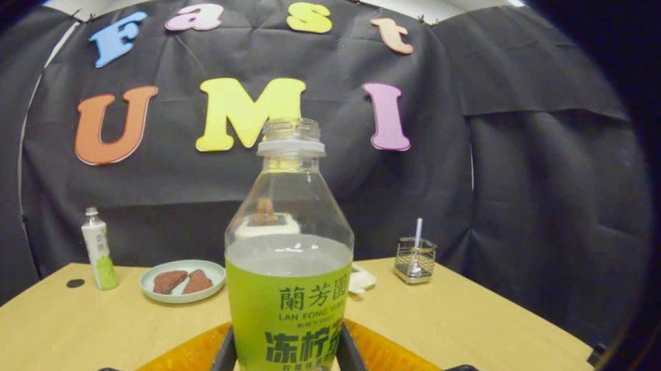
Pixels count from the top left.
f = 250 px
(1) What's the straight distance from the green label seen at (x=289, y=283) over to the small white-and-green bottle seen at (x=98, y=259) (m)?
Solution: 0.529 metres
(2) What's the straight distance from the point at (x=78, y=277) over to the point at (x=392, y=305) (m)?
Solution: 0.777 metres
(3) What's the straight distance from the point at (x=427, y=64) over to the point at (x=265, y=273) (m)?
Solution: 1.127 metres
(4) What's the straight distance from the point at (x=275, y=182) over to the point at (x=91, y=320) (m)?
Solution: 0.459 metres
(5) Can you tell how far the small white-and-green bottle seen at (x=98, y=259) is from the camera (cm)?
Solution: 32.3 centimetres
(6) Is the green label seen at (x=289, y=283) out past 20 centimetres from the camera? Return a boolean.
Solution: false
